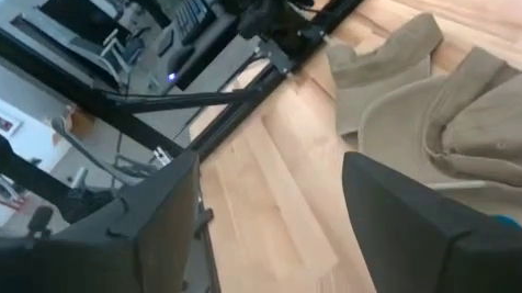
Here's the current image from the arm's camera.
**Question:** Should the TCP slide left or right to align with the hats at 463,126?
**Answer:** It's right for the hats at 463,126.

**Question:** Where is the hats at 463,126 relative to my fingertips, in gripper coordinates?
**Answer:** You'd move 0.237 m to the right, 0.102 m down and 0.265 m forward.

